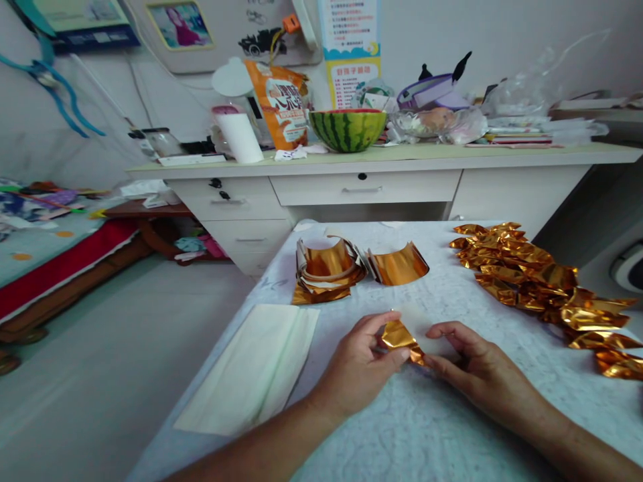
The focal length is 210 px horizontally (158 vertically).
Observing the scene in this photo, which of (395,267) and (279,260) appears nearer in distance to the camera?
(395,267)

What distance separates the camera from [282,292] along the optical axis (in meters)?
0.423

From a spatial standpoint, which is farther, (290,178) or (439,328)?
(290,178)

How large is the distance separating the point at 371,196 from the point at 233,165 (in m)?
0.383

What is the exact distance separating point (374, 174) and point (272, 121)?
397mm

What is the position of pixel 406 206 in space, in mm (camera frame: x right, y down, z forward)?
(444, -238, 1019)

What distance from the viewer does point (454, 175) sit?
0.471 metres

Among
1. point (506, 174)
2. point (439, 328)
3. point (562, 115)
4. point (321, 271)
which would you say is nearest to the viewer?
point (439, 328)

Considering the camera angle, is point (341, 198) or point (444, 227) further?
point (341, 198)

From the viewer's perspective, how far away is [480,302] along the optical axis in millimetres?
314

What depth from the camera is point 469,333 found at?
20.9cm

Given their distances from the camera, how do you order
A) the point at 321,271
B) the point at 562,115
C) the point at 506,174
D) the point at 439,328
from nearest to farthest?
the point at 439,328, the point at 321,271, the point at 506,174, the point at 562,115

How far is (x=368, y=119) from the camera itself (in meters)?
0.463

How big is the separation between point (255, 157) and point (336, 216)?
0.599 meters

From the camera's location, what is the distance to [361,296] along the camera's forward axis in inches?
14.81

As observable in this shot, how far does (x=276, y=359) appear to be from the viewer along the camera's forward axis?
303 mm

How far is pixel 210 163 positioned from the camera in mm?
606

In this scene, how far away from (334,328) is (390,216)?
2.858 ft

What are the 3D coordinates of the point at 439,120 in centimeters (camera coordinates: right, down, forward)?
(31.1, -42.6, 49.4)

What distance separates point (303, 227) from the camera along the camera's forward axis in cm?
63.9

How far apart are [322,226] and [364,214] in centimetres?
50.8

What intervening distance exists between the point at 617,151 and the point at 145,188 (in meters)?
1.759

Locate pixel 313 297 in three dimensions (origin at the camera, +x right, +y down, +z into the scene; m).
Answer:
(-0.012, 0.142, 0.407)
